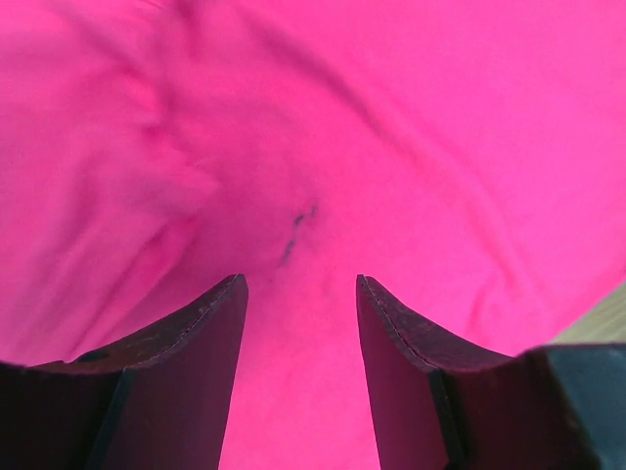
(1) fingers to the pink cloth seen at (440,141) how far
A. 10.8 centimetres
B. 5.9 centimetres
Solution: A
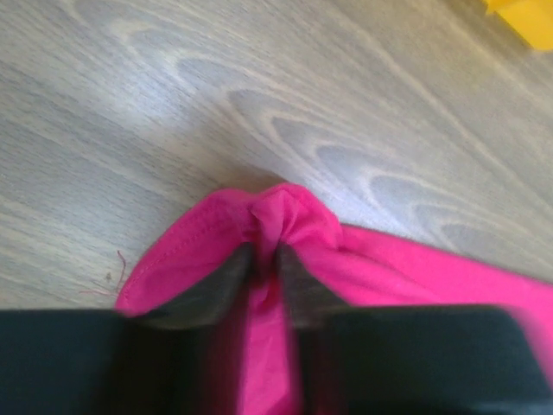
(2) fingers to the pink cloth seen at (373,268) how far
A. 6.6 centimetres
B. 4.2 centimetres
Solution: A
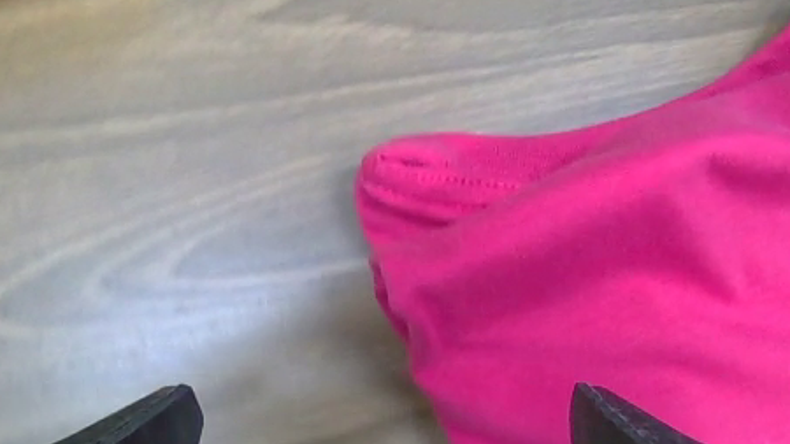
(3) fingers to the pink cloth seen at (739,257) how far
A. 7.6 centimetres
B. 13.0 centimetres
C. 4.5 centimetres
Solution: B
